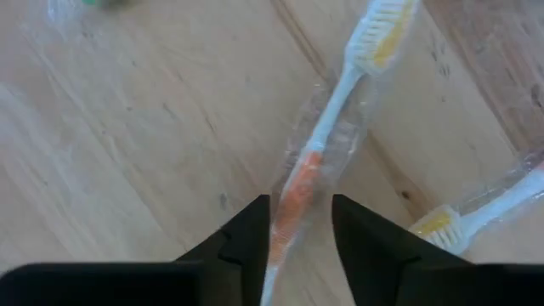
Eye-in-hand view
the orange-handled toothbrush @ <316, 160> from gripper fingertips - 1.9 cm
